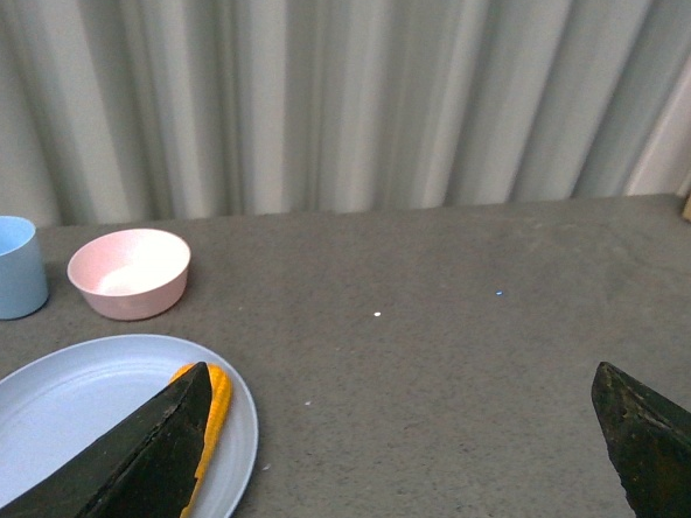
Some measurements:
(1) gripper pushed 300mm where it points... still short of the corn?
Solution: No
(2) Along the hand's up/down axis, how far is the plate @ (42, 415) from the gripper's pointing line (millimetres)? Tell me briefly.
Solution: Around 213mm down, I think.
(3) Determine if the end effector, advanced 120mm along its pointing direction, would still be short of the plate.
Solution: Yes
(4) Shift needed to aim at the corn, excluding any forward motion (millimetres)? Tell me briefly.
Solution: 116mm left and 192mm down, then it's aligned.
(5) Which way to the plate from the tool tip, left or right? Answer in a sentence.
Solution: I'm going with left.
